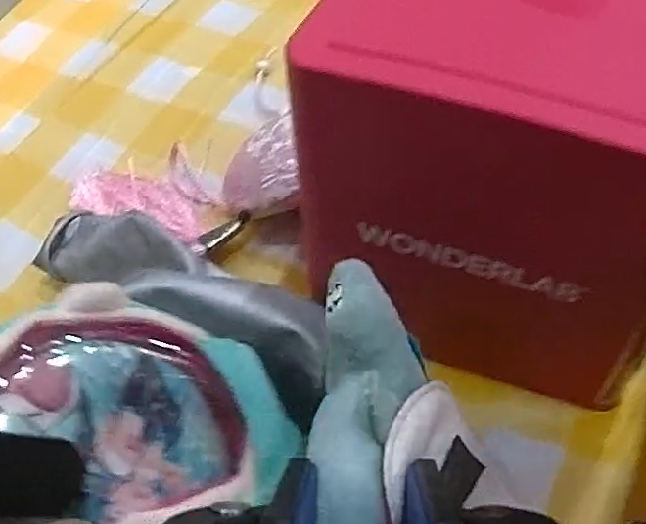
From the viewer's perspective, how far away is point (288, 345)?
22.5 centimetres

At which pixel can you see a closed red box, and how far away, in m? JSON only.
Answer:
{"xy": [523, 154], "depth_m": 0.164}

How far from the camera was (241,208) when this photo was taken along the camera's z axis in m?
0.28

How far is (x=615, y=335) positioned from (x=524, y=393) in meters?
0.05

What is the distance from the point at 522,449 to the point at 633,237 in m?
0.09

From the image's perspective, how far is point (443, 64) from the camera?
0.17 meters

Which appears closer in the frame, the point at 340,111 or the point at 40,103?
the point at 340,111

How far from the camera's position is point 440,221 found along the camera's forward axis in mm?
191

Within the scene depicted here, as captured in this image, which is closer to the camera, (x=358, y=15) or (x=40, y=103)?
(x=358, y=15)

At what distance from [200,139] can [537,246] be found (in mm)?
186

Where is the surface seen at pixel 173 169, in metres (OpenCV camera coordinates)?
(-0.064, -0.040, 0.311)

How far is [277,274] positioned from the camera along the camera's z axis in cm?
27.2

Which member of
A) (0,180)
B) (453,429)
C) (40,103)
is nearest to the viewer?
(453,429)

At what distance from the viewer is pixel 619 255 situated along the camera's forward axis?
0.571ft

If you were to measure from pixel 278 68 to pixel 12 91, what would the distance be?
14.2 cm

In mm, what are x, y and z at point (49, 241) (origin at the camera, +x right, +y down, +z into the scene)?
(-105, -9, 268)

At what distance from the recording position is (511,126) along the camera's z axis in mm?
159

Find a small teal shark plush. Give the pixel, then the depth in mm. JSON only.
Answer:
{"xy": [361, 418], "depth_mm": 158}

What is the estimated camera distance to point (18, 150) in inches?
12.88
